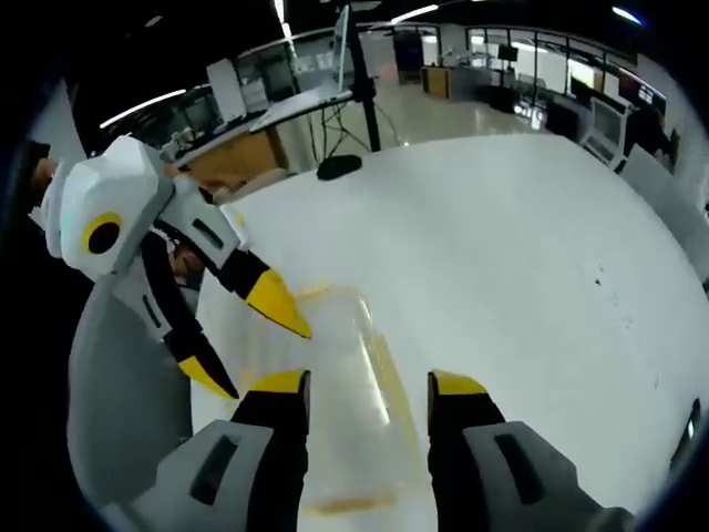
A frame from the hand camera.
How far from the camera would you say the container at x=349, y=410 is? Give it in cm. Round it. 19 centimeters
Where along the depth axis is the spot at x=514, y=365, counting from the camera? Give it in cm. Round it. 19 centimeters
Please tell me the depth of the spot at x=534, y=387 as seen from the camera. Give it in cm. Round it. 17 centimeters
